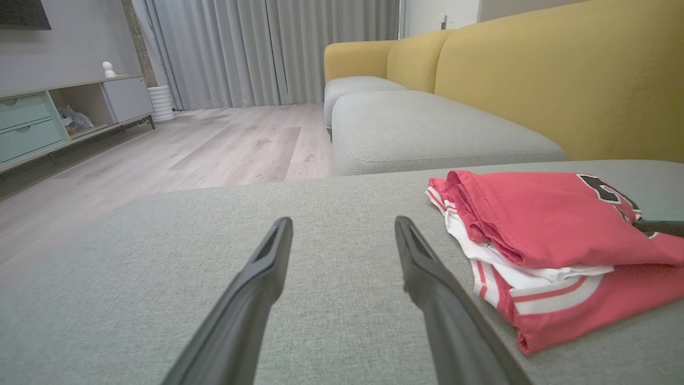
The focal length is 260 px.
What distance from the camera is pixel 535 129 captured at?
2.485ft

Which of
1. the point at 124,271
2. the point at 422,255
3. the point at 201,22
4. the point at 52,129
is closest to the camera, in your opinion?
the point at 422,255

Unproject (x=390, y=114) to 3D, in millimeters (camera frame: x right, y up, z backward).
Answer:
(156, 285, -828)

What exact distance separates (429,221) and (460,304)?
0.218 m

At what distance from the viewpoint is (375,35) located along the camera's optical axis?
123.67 inches

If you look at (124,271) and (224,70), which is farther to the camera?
(224,70)

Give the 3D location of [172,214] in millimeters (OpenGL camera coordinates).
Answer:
(-223, -14, -338)

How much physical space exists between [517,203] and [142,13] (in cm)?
417.6

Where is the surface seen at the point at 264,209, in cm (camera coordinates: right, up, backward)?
(-9.6, -0.7, -32.3)

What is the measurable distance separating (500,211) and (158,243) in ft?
1.126

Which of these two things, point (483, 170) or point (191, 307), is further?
point (483, 170)

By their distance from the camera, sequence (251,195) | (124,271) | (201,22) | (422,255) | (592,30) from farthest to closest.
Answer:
1. (201,22)
2. (592,30)
3. (251,195)
4. (124,271)
5. (422,255)

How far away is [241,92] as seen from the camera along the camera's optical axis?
337.4 centimetres

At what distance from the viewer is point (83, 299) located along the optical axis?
0.701 feet

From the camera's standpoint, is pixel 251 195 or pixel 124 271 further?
pixel 251 195

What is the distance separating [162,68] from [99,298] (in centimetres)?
400.7

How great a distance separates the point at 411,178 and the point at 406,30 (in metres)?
3.122

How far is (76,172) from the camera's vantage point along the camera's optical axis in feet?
5.106

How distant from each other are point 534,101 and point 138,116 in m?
2.867

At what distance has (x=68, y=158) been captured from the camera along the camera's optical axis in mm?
1803

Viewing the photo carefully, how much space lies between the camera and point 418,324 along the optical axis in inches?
6.88

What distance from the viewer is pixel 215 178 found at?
1384 millimetres

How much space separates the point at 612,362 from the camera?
0.478ft
